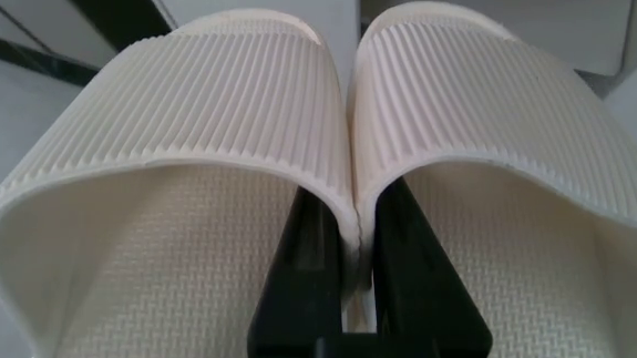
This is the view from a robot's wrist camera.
**Give me the range from the camera to point (x=22, y=6). Measure in centimeters. Format: JSON**
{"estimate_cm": 53}

**Which of point (x=27, y=112) and point (x=13, y=65) is the camera farther from? Format: JSON**
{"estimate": "point (x=27, y=112)"}

**Straight-line distance, point (x=27, y=112) to point (x=13, y=65), in centimeters? Format: JSON**
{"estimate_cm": 22}

**At what distance from the camera does point (x=59, y=80) appear, in centimeters? Format: JSON**
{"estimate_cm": 63}

**So how far is point (x=24, y=4) from point (x=9, y=8), in centimeters? Format: JSON**
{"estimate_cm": 2}

**Give the depth of point (x=24, y=4) relative to the camera. Measure in centimeters. Format: JSON**
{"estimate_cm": 53}

**Not the pixel distance, the real one: how far is point (x=22, y=6) from point (x=59, y=80), in centimeters? Format: JSON**
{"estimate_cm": 13}

